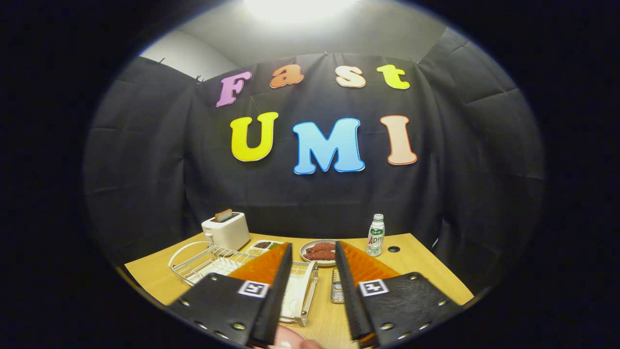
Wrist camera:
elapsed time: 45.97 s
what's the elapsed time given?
45.97 s
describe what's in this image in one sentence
A fisheye view past two black and orange gripper jaws shows a wooden table with kitchen items, in front of a black curtain with colorful letters on it.
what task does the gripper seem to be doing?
unclear, maybe handling kitchen items
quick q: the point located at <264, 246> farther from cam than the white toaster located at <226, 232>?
yes
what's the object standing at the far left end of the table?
It's a white toaster with a slice of bread sticking out.
